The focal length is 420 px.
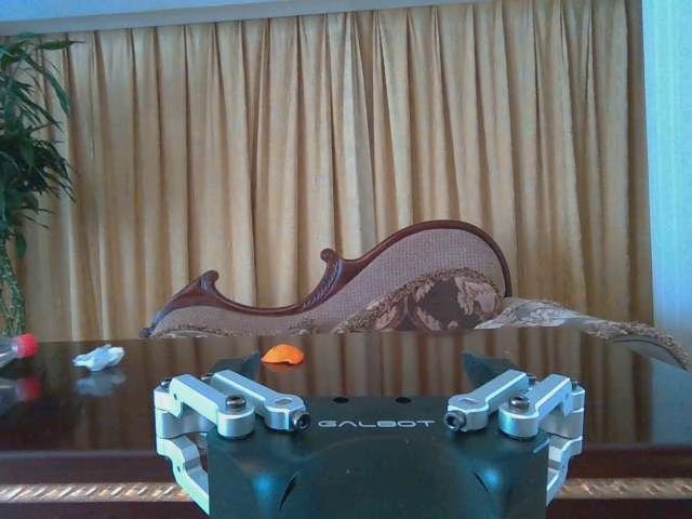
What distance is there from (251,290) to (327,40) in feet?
5.021

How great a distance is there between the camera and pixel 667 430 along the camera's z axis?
33.4 cm

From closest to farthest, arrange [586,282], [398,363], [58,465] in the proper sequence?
1. [58,465]
2. [398,363]
3. [586,282]

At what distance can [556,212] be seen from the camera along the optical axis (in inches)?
96.88

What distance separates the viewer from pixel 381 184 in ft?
8.173

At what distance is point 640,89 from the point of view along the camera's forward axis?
2.382 meters

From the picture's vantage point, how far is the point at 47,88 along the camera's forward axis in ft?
8.170

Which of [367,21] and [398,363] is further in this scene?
[367,21]

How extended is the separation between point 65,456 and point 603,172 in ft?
9.248

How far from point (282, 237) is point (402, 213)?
718 millimetres

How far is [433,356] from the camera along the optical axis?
57.2 centimetres

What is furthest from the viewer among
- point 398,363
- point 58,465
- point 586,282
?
point 586,282

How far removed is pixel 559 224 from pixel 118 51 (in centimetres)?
281.6

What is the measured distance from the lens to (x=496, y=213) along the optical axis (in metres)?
2.446

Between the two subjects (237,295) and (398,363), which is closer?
(398,363)

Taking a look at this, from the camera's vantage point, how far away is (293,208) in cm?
249.1

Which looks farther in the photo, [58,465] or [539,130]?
[539,130]

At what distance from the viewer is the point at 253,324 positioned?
187.9cm

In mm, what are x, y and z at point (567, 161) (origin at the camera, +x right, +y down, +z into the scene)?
(1285, -575, 2396)

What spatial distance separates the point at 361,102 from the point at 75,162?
5.778ft

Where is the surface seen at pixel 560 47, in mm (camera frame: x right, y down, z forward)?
(1264, -1245, 2421)

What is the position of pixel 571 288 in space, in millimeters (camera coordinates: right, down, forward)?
(1302, 145, 2384)

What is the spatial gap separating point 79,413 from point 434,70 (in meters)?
2.539
